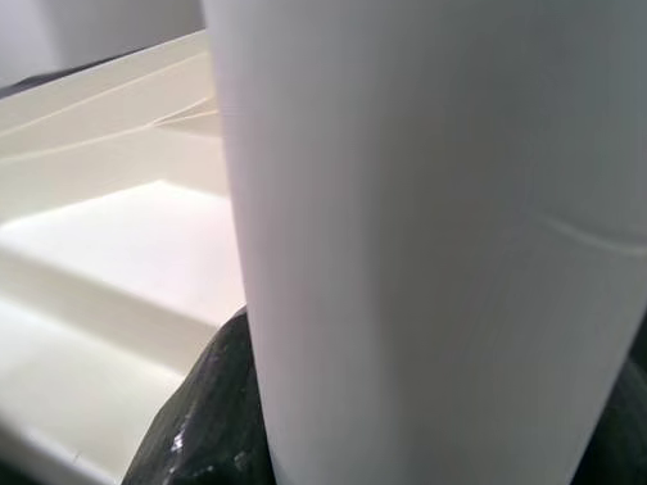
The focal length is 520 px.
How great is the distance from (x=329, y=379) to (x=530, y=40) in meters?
0.04

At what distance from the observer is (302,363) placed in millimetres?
55

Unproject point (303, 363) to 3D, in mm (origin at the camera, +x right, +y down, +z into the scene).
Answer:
(-2, 13, 55)

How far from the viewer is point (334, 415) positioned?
2.15 inches

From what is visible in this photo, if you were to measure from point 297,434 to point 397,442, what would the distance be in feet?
0.04

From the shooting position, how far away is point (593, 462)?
57 mm

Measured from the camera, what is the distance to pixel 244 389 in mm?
63

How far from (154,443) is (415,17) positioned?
0.173 ft

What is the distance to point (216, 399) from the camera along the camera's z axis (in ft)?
0.20

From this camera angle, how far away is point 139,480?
0.06 metres

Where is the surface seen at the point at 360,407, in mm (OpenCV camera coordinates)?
(4, 17, 53)

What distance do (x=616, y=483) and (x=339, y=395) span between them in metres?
0.03

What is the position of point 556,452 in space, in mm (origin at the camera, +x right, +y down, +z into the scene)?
(25, 23, 54)

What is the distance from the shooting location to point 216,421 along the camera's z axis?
2.34 inches

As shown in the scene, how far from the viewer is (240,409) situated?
0.06m

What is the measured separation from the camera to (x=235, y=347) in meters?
0.07
